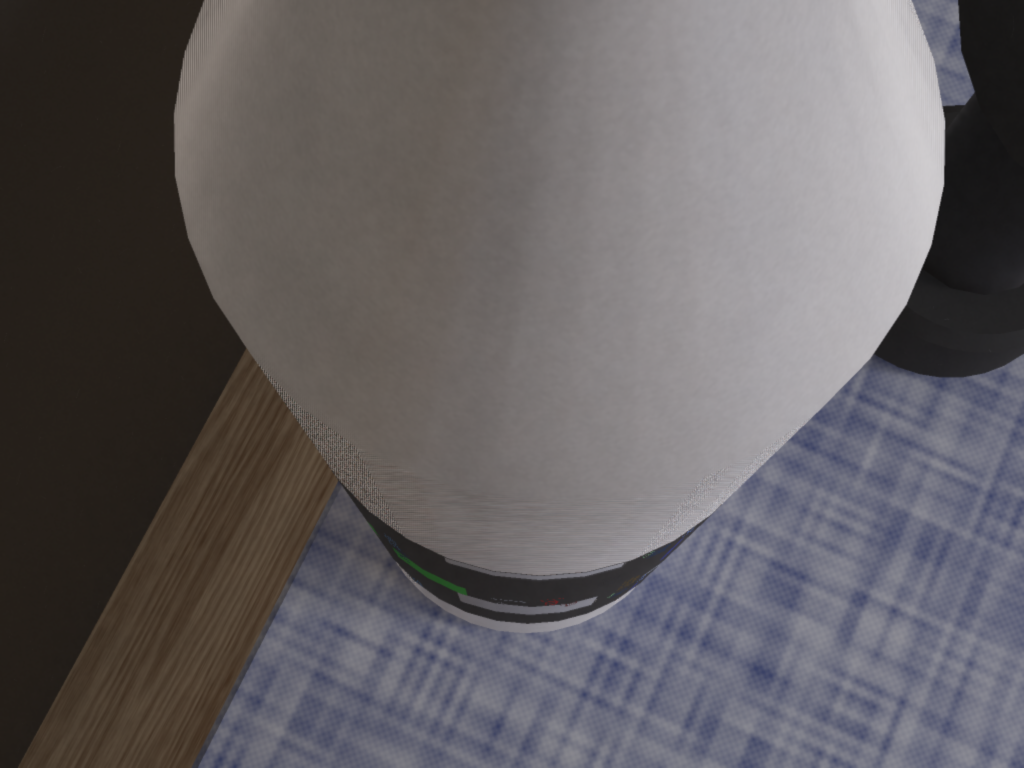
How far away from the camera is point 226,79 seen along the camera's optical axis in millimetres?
130

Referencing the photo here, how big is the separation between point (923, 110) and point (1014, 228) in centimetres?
18.8

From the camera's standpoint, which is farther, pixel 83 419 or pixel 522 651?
pixel 83 419

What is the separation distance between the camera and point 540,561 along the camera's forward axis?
19.4cm

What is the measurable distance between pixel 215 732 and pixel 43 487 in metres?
0.453

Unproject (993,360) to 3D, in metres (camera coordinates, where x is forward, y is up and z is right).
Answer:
(0.362, 0.007, 0.134)

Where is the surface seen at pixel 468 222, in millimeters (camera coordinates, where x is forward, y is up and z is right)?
(111, 14, -4)

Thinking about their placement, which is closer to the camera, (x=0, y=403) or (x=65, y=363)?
(x=0, y=403)

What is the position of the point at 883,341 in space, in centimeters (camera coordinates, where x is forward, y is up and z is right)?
(36.9, 1.2, 10.5)

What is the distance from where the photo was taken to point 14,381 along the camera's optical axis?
672mm

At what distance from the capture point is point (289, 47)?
0.115 meters

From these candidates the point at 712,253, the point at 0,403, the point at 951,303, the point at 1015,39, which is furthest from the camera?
the point at 0,403

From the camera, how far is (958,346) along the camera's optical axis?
351 mm

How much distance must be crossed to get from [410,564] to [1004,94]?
155mm

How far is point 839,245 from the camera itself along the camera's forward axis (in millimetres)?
125

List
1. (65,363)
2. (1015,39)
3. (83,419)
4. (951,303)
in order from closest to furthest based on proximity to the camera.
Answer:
(1015,39) < (951,303) < (65,363) < (83,419)

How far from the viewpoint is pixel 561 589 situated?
23.9 cm

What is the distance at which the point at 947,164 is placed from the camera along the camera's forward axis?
12.57 inches

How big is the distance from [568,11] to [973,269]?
268 mm

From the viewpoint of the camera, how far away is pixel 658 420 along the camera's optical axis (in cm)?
13.0

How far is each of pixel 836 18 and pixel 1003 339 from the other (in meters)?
0.264

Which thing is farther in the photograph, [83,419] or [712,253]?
[83,419]
